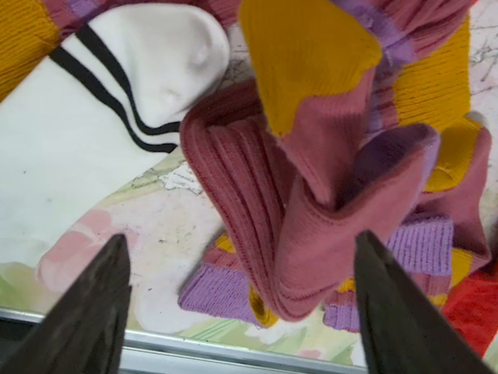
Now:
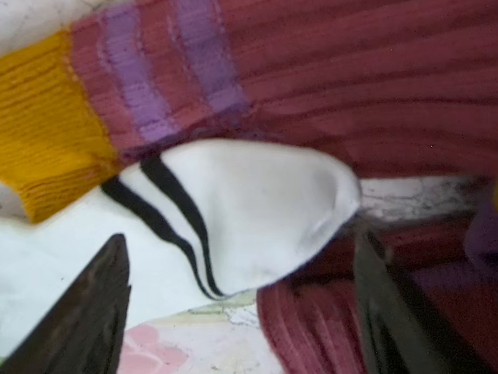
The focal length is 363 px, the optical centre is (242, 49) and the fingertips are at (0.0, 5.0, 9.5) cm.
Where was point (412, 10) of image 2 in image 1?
out of view
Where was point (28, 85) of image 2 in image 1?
out of view
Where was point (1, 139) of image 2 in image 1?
out of view
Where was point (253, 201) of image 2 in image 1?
[154, 45]
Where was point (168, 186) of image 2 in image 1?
[96, 48]
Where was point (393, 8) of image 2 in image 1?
out of view
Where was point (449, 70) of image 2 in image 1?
out of view
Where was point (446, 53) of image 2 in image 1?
out of view
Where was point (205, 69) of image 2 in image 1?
out of view
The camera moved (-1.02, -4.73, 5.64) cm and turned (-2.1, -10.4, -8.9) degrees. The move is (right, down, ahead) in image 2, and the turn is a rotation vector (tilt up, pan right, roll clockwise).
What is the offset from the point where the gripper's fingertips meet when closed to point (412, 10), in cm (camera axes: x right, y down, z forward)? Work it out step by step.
Match in image 1: out of view, so can't triangulate
Depth by eye ≈ 7.6 cm
Right of the camera = (x - centre x) · depth / focal length = (412 - 242) · 7.6 / 363 = 3.6 cm
Down from the camera = (y - centre y) · depth / focal length = (10 - 49) · 7.6 / 363 = -0.8 cm
From the fingertips = (right, down, depth) - fingertips = (3.6, -0.8, 7.6) - (0.0, 5.0, 9.5) = (3.6, -5.8, -1.9) cm
Between the fingers? no
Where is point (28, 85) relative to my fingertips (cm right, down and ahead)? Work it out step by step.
Match in image 1: out of view, so can't triangulate
Depth by eye ≈ 8.8 cm
Right of the camera = (x - centre x) · depth / focal length = (28 - 242) · 8.8 / 363 = -5.2 cm
Down from the camera = (y - centre y) · depth / focal length = (85 - 49) · 8.8 / 363 = 0.9 cm
From the fingertips = (right, down, depth) - fingertips = (-5.2, 0.9, 8.8) - (0.0, 5.0, 9.5) = (-5.2, -4.1, -0.7) cm
Between the fingers? no
